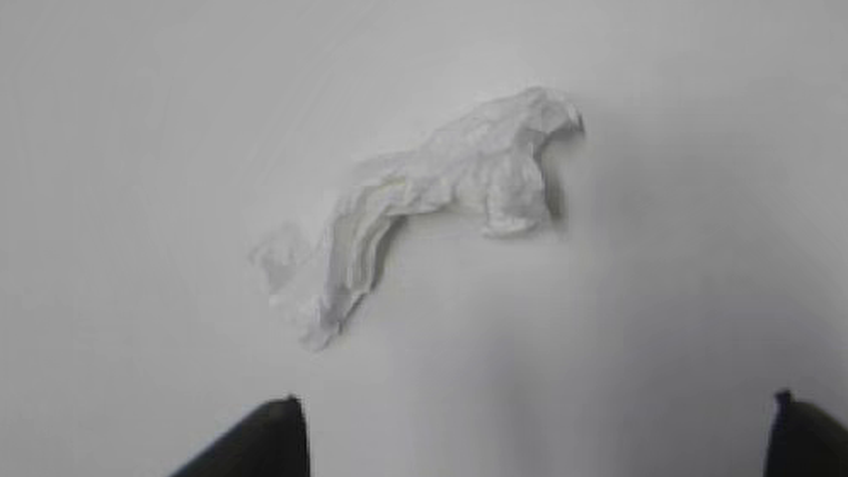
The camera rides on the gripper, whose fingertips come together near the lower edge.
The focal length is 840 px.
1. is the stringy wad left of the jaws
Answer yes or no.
yes
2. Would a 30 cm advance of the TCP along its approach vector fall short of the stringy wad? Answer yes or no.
no
